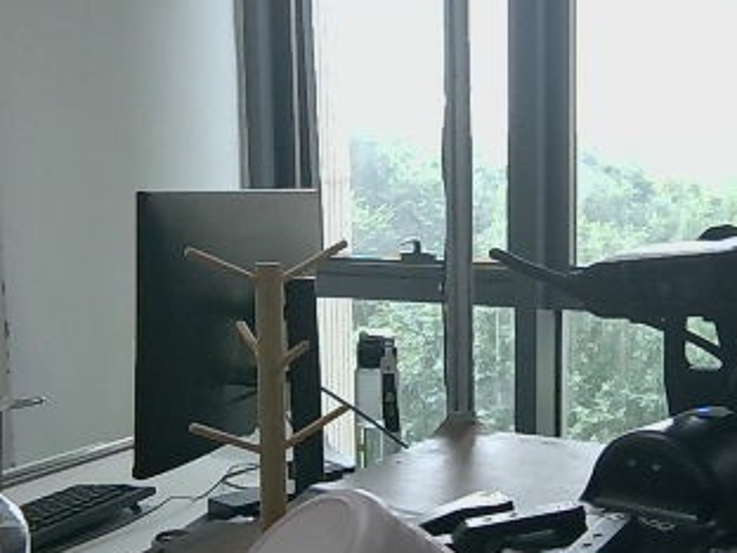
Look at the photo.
Say which is more distant from the camera: the spot at pixel (x=15, y=339) or the spot at pixel (x=544, y=112).
Answer: the spot at pixel (x=544, y=112)
Say which is more distant from the camera: the spot at pixel (x=175, y=220) or the spot at pixel (x=81, y=102).
Answer: the spot at pixel (x=81, y=102)
Say which is more distant from the camera: the spot at pixel (x=128, y=38) or the spot at pixel (x=57, y=485).
Answer: the spot at pixel (x=128, y=38)
Quick one: depth of the spot at pixel (x=341, y=523)? A rough figure will do.
Answer: 31 centimetres
Can you measure the spot at pixel (x=175, y=220) to the spot at pixel (x=15, y=339)? A rough figure will do.
Answer: 143 centimetres
How far is it from the spot at pixel (x=57, y=485) over to the spot at pixel (x=544, y=112)? A rough figure will do.
Answer: 174 centimetres
Straight-line distance, the spot at pixel (x=341, y=523) to the spot at pixel (x=128, y=38)? A rough figure will do.
Answer: 269 centimetres
